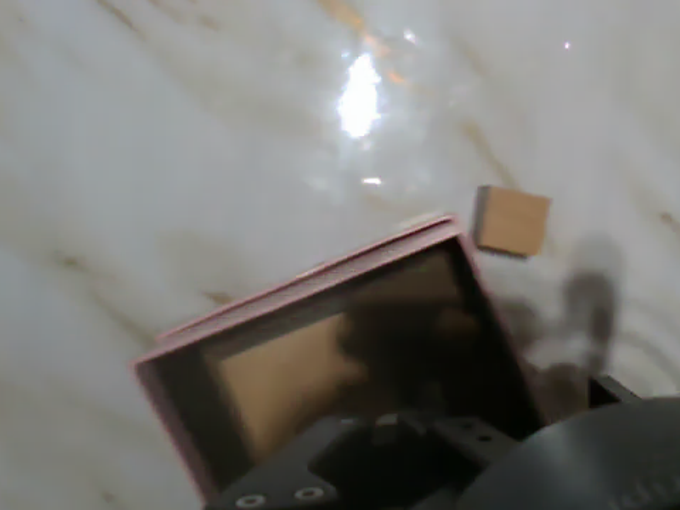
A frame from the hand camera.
* **the small tan block located at x=512, y=214 est. width (mm):** 33
